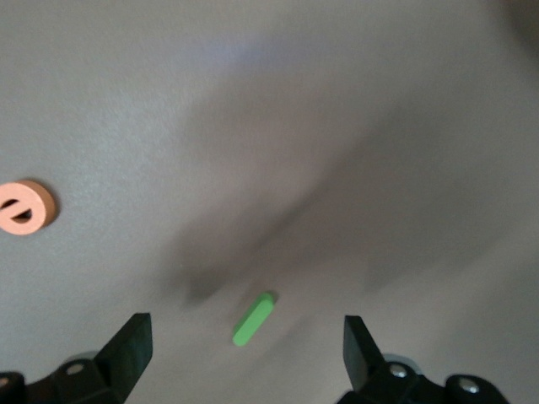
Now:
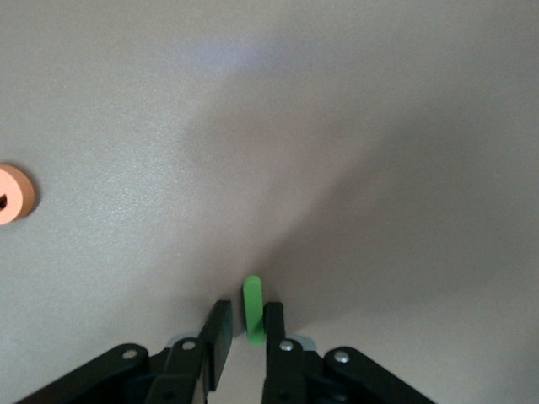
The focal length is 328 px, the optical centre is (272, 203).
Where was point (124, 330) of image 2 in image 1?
hidden
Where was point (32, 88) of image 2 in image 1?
[55, 113]
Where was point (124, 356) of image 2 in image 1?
on the gripper
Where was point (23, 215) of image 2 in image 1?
[44, 225]
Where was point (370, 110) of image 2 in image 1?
[355, 147]
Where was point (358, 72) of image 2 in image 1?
[346, 114]
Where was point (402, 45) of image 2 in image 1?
[386, 92]
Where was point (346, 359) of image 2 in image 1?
on the gripper
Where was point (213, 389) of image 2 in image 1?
on the gripper
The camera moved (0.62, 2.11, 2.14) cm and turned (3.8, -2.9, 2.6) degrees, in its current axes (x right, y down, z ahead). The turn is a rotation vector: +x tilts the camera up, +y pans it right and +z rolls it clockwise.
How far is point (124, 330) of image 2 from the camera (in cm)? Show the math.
Same point in image 1: hidden, so can't triangulate
Depth by eye: about 15.6 cm
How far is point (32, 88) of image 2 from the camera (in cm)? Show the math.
Same point in image 1: (55, 113)
Lens distortion: small
Without the rotation = (55, 113) rotated by (-3.8, 2.9, -2.6) degrees = (78, 147)
Shift in y = 147 - 88 = 59 px
Pixels from centre = 147 - 203 = -56 px
Depth = (focal length * move down - pixels from centre * move ahead) / shift = (328 * 2.11 - (-56) * 2.14) / 59 = (692.08 - (-119.84)) / 59 = 811.92 / 59 = 13.8 cm
